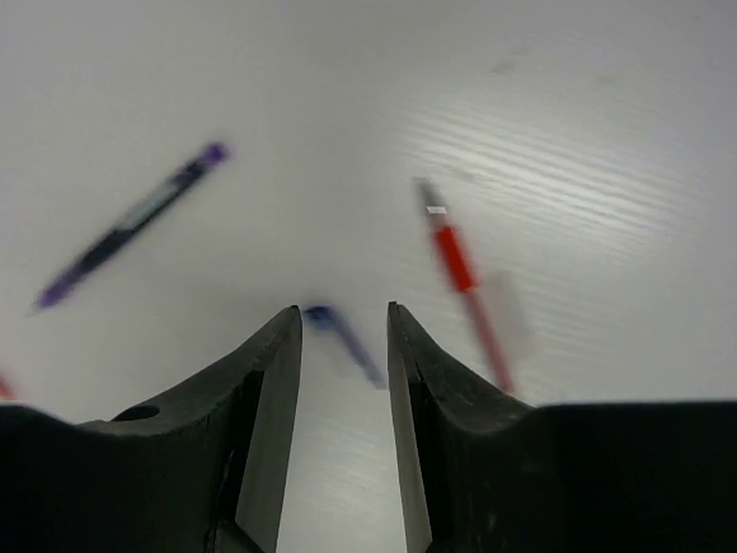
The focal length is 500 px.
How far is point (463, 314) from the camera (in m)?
0.229
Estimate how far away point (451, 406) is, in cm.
7.6
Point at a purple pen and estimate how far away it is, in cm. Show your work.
Location: (184, 178)
Edges: (36, 305), (223, 145)
Size in pixels = √((223 - 36)² + (305 - 145)²) = 246 px
Real size ≈ 11.8 cm
Distance = focal length · real size / size in pixels = 500 · 11.8 / 246 = 24.0 cm
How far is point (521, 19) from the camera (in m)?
0.224
